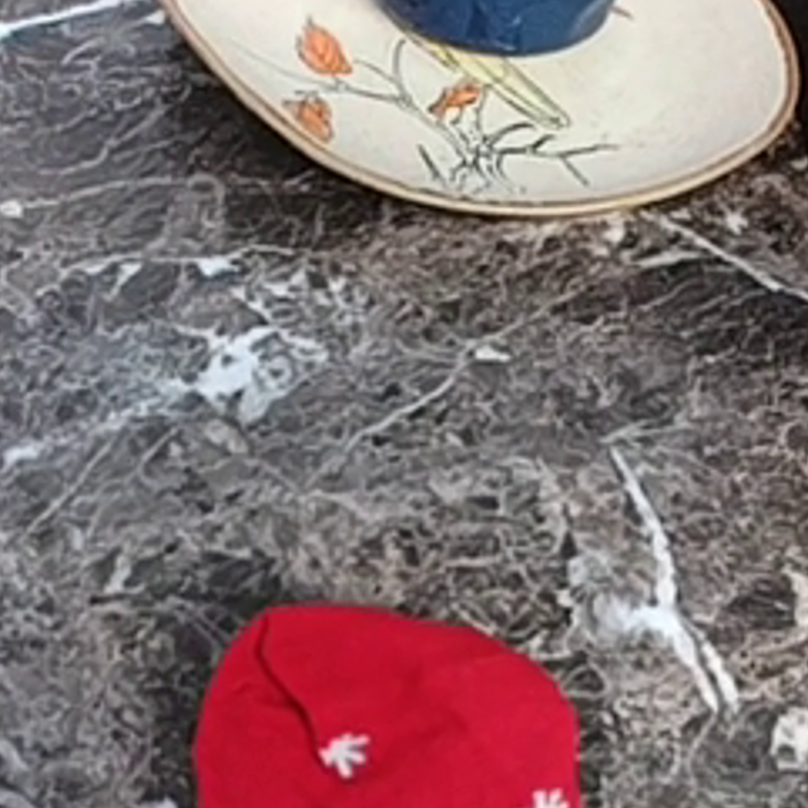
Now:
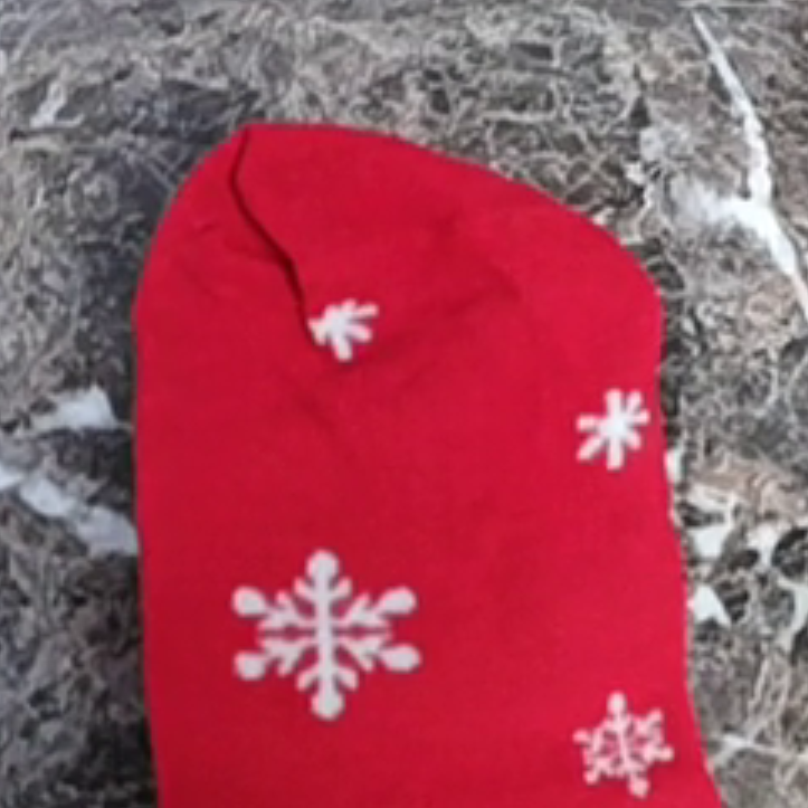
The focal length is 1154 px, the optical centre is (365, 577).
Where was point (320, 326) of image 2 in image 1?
[327, 754]
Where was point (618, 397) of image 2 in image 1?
[543, 795]
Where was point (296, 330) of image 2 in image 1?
[310, 758]
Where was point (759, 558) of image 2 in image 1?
out of view
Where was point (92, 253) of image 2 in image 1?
[158, 696]
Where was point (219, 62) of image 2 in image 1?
[243, 534]
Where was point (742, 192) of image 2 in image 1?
[651, 601]
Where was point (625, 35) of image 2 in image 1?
[556, 477]
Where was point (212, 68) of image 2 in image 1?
[238, 540]
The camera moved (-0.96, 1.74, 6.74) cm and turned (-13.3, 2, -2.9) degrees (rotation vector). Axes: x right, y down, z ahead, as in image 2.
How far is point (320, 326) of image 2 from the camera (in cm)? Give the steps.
In image 1: (327, 754)
Lens distortion: small
Without the rotation = (327, 754) rotated by (13.3, -2, 2.9) degrees = (285, 482)
Parallax in y = 482 - 326 = 156 px
Pixels from centre = 482 - 577 = -95 px
Depth = (focal length * move down - pixels from centre * move ahead) / parallax = (1154 * 1.74 - (-95) * 6.74) / 156 = (2007.96 - (-640.3)) / 156 = 2648.26 / 156 = 17.0 cm
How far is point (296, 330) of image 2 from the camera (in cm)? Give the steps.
In image 1: (310, 758)
Lens distortion: small
Without the rotation = (310, 758) rotated by (13.3, -2, 2.9) degrees = (268, 485)
Parallax in y = 485 - 330 = 155 px
Pixels from centre = 485 - 577 = -92 px
Depth = (focal length * move down - pixels from centre * move ahead) / parallax = (1154 * 1.74 - (-92) * 6.74) / 155 = (2007.96 - (-620.08)) / 155 = 2628.04 / 155 = 17.0 cm
